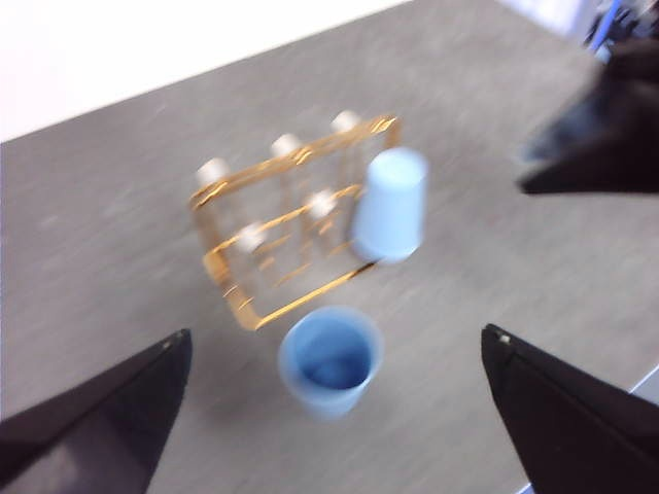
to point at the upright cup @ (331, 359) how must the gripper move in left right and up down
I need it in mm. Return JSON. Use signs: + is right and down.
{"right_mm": -6, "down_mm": 212}
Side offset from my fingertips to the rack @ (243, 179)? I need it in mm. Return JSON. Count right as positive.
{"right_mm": -97}
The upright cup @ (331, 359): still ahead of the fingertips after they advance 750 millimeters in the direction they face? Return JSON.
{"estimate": false}
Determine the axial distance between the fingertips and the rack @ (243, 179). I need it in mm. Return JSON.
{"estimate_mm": 362}
